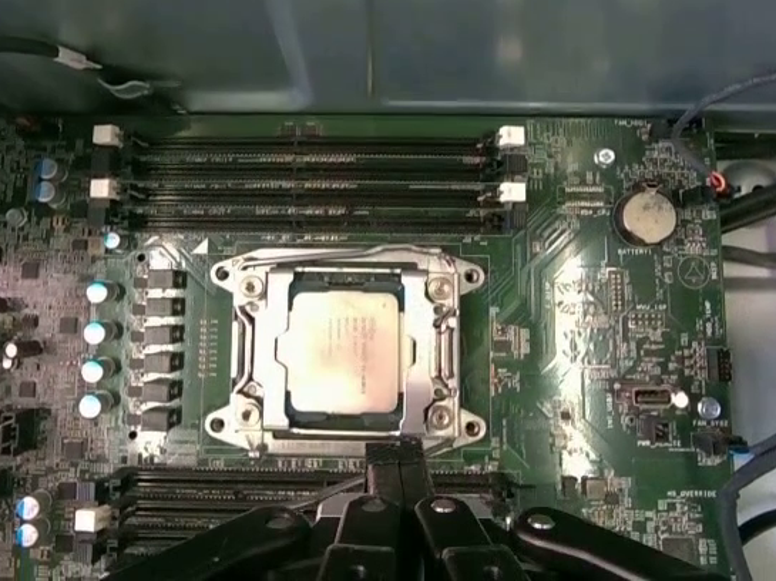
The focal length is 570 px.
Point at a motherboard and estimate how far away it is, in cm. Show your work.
Location: (200, 306)
Opposite edges: (317, 118), (320, 492)
Size in pixels = √((320 − 317)² + (492 − 118)²) = 374 px
Physical size ≈ 14.0 cm
Distance from the camera = focal length × physical size ÷ size in pixels = 570 × 14.0 ÷ 374 = 21.3 cm
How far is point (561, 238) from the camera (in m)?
0.215
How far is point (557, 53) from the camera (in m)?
0.172
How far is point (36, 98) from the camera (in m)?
0.207
